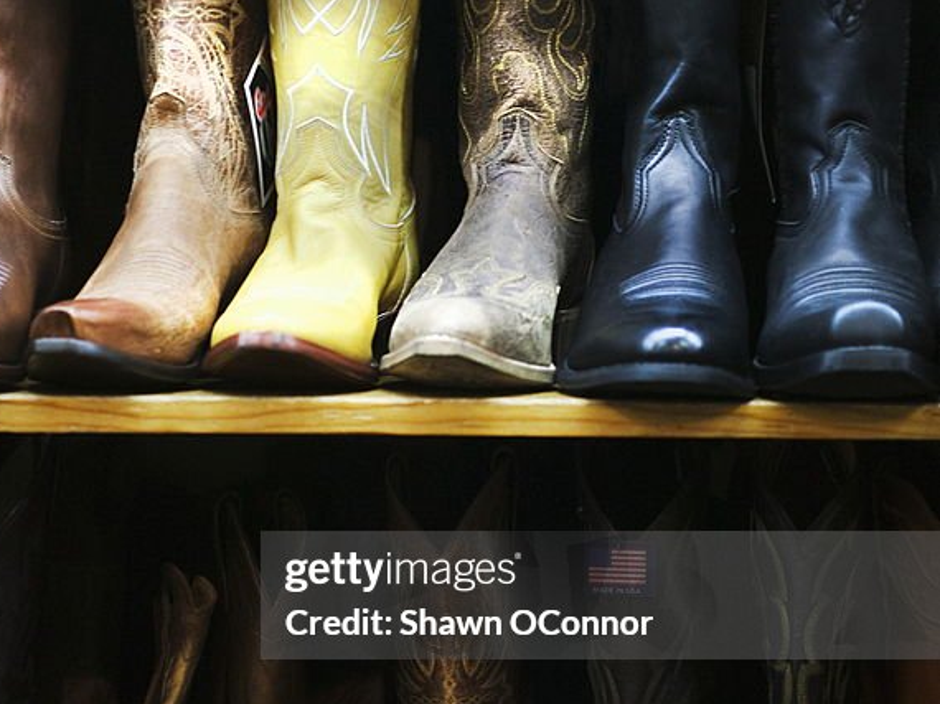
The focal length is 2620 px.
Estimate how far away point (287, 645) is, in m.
1.465
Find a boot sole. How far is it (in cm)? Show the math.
Location: (655, 381)
Endpoints: (556, 378), (751, 384)
Apparent size = √((751 - 556)² + (384 - 378)²) = 195 px
True size ≈ 10.0 cm
Distance = focal length · true size / apparent size = 2620 · 10.0 / 195 = 134.4 cm
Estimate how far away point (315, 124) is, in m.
1.455
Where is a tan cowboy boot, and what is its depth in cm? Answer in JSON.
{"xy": [335, 91], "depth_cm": 145.9}
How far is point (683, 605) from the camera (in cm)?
145.5
